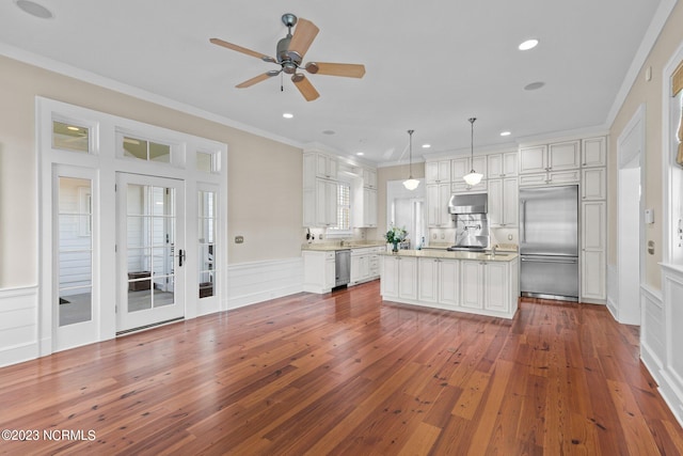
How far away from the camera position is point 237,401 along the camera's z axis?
2455mm

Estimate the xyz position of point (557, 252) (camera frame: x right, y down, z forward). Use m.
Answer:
(3.87, 0.44, 5.82)

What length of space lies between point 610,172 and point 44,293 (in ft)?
25.9

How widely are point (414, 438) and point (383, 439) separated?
0.19 meters

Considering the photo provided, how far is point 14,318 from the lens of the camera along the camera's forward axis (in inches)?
124

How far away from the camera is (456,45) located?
3.06 m

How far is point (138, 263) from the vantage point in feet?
13.7

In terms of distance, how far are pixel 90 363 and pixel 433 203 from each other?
21.2 ft

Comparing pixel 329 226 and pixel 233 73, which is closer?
pixel 233 73

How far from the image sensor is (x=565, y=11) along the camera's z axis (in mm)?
2559

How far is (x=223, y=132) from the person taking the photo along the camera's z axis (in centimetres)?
516

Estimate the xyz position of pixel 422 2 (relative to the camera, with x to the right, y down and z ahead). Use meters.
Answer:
(0.62, -1.72, 2.48)

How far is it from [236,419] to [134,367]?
4.83 ft

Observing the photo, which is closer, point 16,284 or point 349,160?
point 16,284

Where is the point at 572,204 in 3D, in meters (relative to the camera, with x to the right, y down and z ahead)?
(4.06, -0.41, 5.72)

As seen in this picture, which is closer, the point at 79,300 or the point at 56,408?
the point at 56,408

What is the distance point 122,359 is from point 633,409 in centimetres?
438

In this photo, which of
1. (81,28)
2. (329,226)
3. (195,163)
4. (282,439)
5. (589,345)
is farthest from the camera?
(329,226)

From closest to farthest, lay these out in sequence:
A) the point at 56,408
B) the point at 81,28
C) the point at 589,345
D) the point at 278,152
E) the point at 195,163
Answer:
the point at 56,408 → the point at 81,28 → the point at 589,345 → the point at 195,163 → the point at 278,152

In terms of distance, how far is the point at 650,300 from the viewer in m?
2.95

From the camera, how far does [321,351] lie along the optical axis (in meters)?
3.42

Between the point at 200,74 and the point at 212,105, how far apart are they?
0.95 meters

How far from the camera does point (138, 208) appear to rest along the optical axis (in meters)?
4.17
